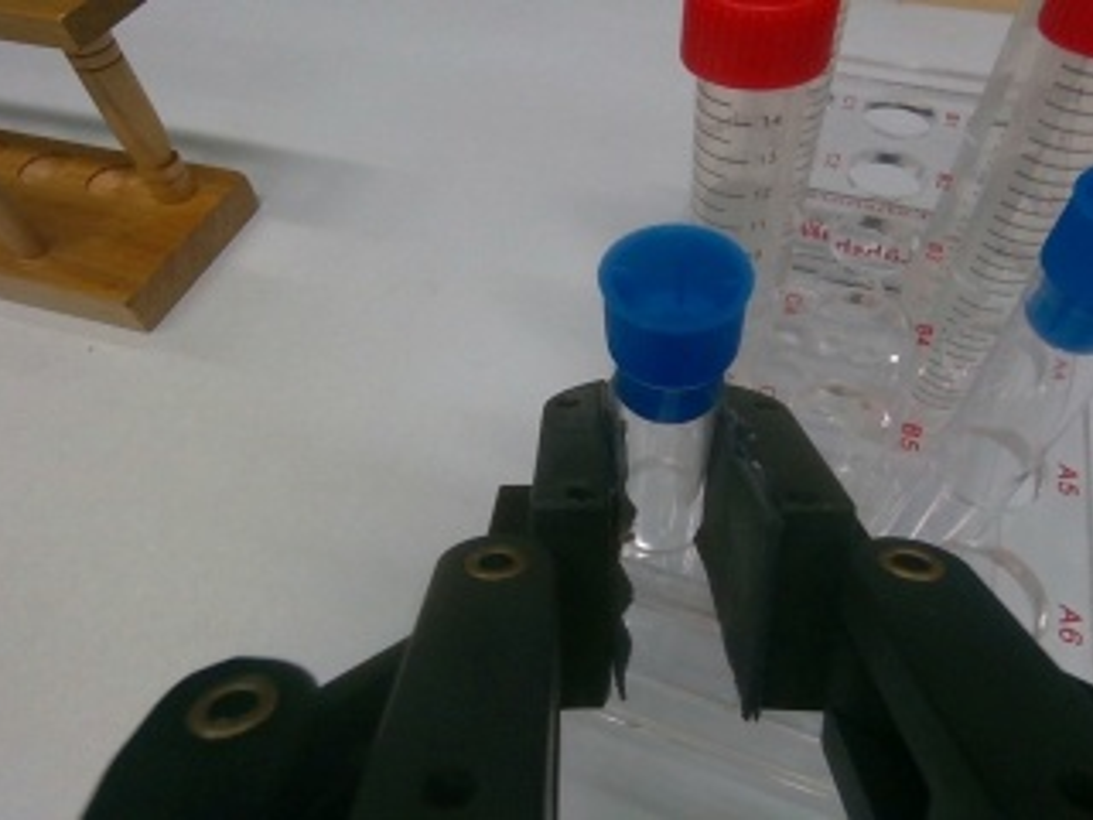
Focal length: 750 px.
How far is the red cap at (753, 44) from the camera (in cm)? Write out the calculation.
Actual size ≈ 1.9 cm
Opposite edges: (684, 44), (831, 44)
Apparent size = 831 − 684 = 147 px
Distance = focal length × actual size / apparent size = 750 × 1.9 / 147 = 9.7 cm
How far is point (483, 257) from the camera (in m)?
0.26
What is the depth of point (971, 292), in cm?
14.5
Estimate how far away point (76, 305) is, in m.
0.24
